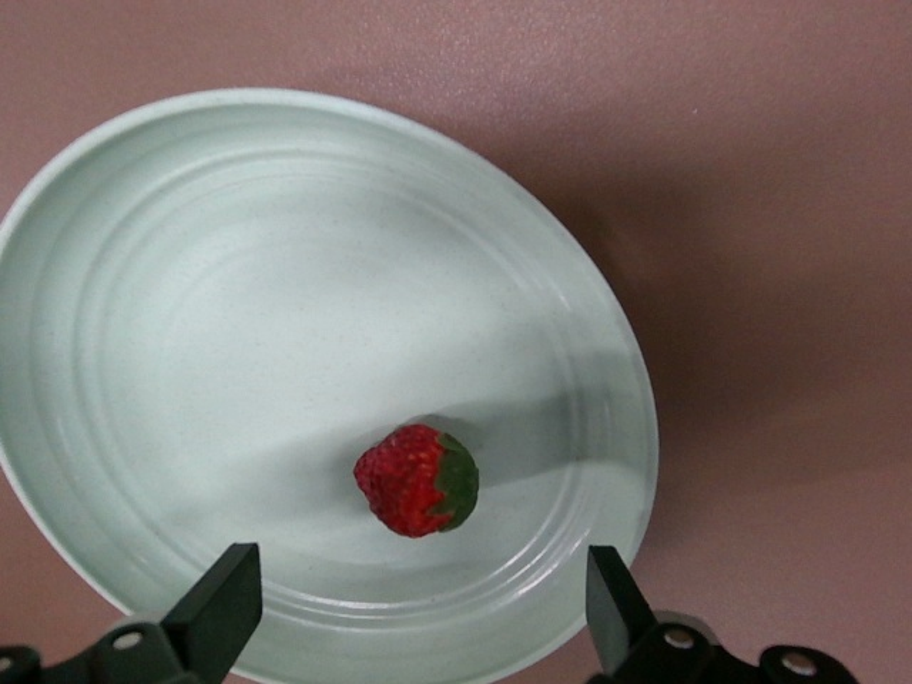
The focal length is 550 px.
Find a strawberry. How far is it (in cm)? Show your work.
Position in the image: (416, 478)
Endpoints: (388, 437), (454, 528)
Span in pixels = √((454 − 388)² + (528 − 437)²) = 112 px
Actual span ≈ 3.2 cm
Depth = focal length × actual span ÷ span in pixels = 550 × 3.2 ÷ 112 = 15.7 cm
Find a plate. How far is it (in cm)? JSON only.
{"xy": [254, 281], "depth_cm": 16.3}
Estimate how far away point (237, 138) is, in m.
0.137
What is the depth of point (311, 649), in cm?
20.2
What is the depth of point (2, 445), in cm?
16.6
